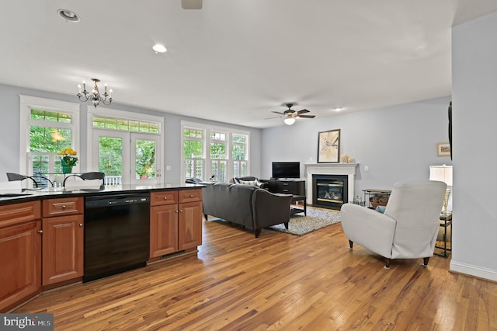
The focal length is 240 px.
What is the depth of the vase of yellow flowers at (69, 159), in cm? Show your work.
Opposite edges: (65, 148), (71, 173)
Actual size ≈ 30.1 cm
Size in pixels = √((71 - 65)² + (173 - 148)²) = 26 px
Depth = focal length · actual size / size in pixels = 240 · 30.1 / 26 = 277.8 cm
